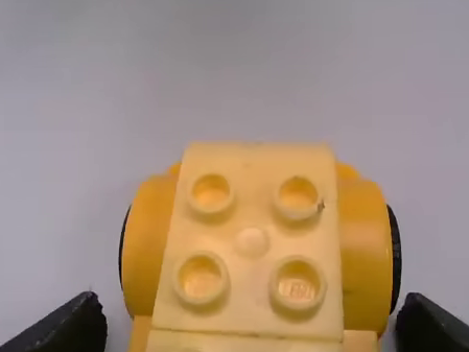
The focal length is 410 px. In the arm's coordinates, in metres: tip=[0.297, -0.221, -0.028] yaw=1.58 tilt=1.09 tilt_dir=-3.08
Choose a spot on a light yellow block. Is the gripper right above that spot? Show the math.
Light yellow block: at (251, 266)
Going straight down, the gripper lands at: (249, 316)
Error right in the picture ≈ 0.004 m
Error up in the picture ≈ 0.000 m
Picture right, in the arm's axes = (cos(yaw), sin(yaw)) = (cos(1.58), sin(1.58)) = (-0.009, 1.000)
Picture up, in the arm's axes = (-sin(yaw), cos(yaw)) = (-1.000, -0.009)
Move = error right × picture right + error up × picture up = 0.004 × (-0.009, 1.000) + 0.000 × (-1.000, -0.009) = (0.000, 0.004) m
Goal = tip + move = (0.297, -0.221) + (0.000, 0.004) = (0.297, -0.217) m
Distance to move = √(0.000² + 0.004²) = 0.004 m
Lined up (within 0.02 m)? 0.004 < 0.02, so yes
